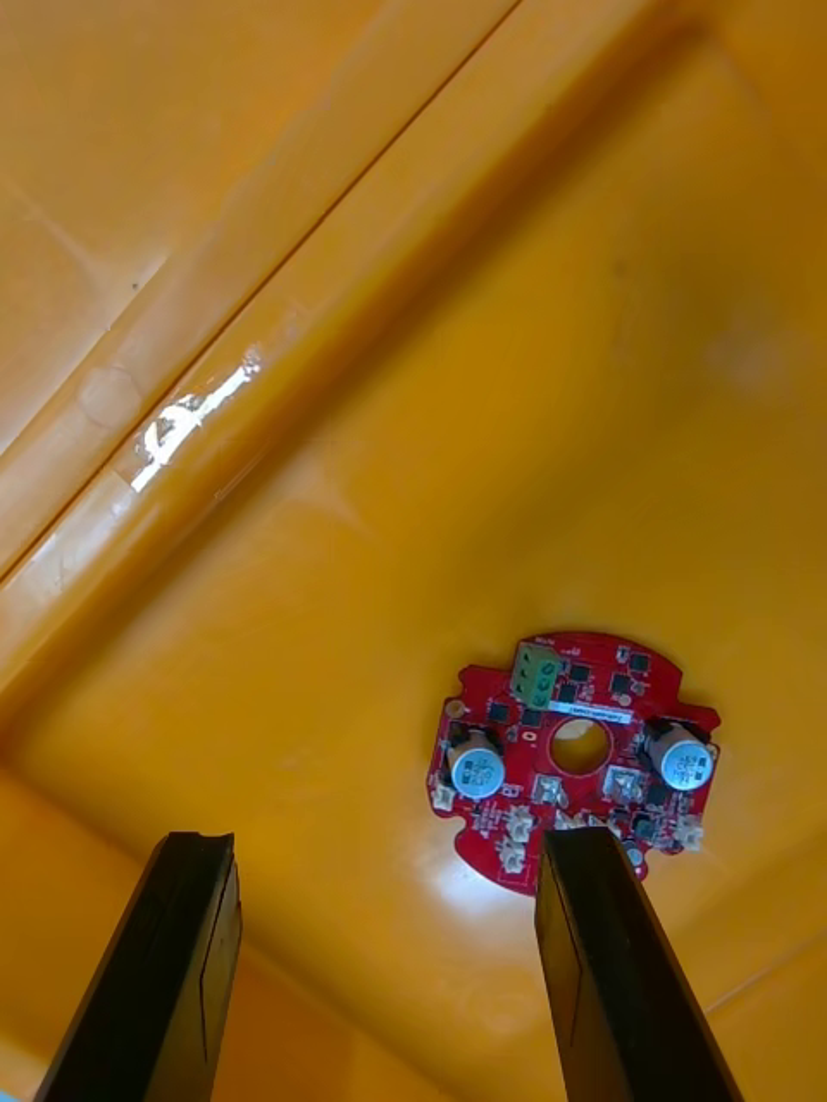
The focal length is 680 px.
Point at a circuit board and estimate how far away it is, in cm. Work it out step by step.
Location: (572, 755)
Edge pixels: (438, 738), (707, 792)
Span in pixels = √((707 − 438)² + (792 − 738)²) = 274 px
True span ≈ 9.0 cm
Depth = focal length × true span / span in pixels = 680 × 9.0 / 274 = 22.3 cm
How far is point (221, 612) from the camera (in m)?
0.211
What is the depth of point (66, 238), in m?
0.182
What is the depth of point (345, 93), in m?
0.116
